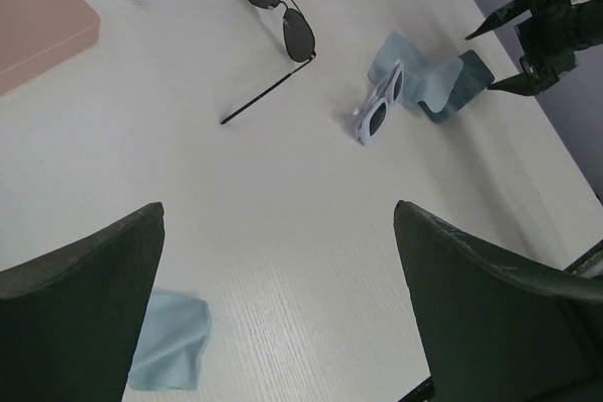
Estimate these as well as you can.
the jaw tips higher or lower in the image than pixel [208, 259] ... Higher.
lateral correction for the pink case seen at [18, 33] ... Left.
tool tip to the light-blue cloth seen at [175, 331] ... 0.221 metres.
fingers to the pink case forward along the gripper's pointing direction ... 0.218 metres.
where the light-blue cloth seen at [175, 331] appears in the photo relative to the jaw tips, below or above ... Below.
